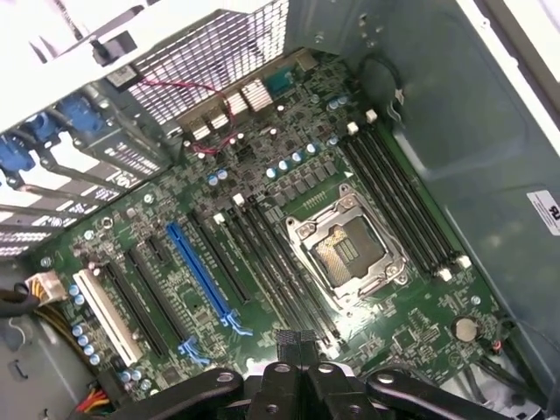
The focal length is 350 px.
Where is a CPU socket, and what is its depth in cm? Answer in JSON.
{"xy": [343, 244], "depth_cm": 30.2}
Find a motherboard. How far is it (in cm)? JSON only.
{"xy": [300, 223], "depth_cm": 29.9}
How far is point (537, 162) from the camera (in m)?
0.184
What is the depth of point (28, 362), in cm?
23.9
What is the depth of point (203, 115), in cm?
28.6
